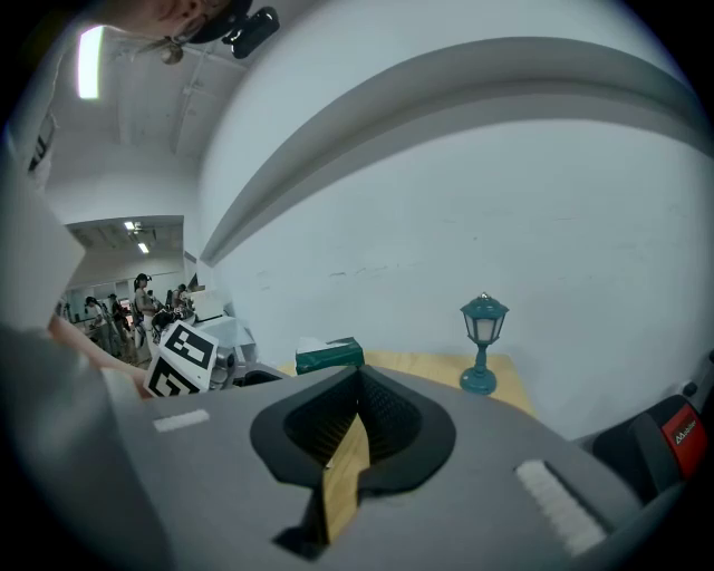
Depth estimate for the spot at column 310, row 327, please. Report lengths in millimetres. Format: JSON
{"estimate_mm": 764}
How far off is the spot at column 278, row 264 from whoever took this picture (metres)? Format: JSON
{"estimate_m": 0.827}
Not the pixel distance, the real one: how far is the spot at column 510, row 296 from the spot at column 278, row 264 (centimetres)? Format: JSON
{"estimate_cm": 94.3}
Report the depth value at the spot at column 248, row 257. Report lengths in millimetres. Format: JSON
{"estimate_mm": 1027}
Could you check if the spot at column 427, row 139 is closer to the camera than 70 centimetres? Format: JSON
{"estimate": true}
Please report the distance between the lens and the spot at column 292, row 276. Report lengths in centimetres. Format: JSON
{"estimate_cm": 77.0}
